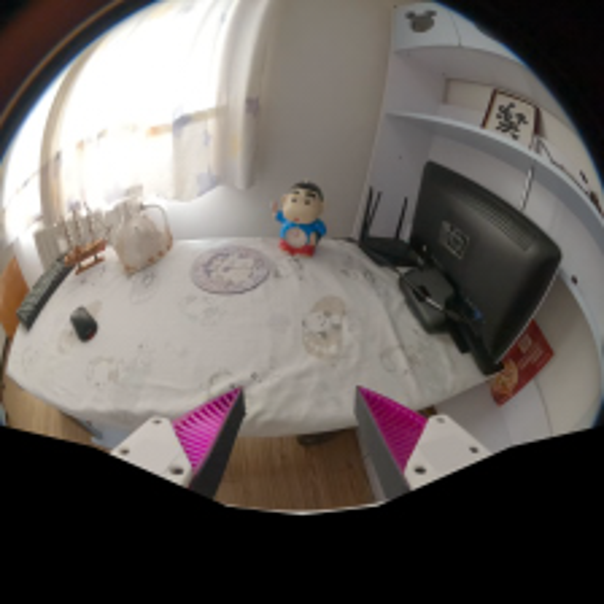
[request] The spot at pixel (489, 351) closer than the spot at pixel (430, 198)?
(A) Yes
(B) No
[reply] (A)
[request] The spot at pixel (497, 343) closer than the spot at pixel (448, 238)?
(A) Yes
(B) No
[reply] (A)
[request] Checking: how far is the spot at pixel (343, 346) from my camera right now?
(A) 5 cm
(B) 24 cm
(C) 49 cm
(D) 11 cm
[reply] (C)
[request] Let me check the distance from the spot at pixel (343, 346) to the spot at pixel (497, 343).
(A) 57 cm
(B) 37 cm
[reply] (B)
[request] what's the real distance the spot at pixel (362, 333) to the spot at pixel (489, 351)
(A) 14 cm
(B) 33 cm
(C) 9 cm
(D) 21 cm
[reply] (B)
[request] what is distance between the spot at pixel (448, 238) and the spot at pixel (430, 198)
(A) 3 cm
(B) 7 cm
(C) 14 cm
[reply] (C)
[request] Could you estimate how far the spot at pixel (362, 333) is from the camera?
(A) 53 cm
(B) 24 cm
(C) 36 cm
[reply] (A)
